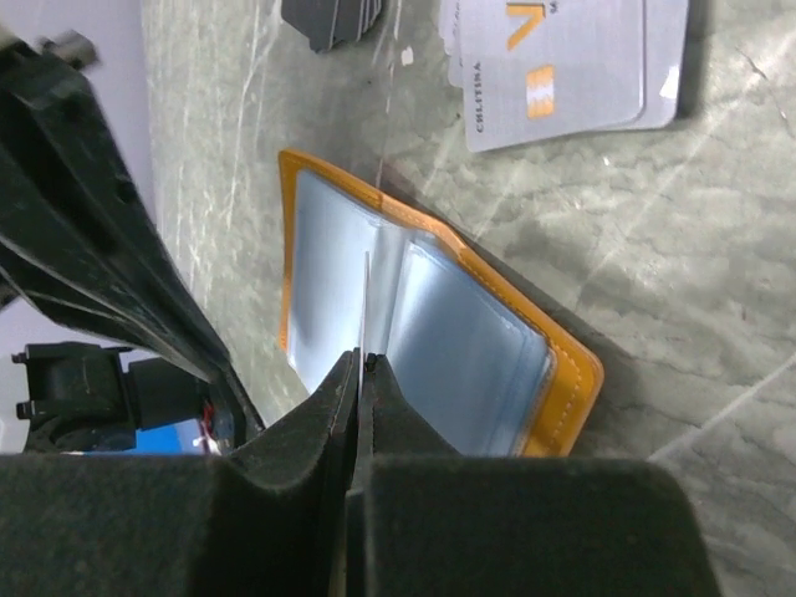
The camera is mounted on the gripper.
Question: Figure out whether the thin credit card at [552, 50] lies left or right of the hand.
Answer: right

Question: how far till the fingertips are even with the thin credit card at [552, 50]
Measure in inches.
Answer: roughly 1.6 inches

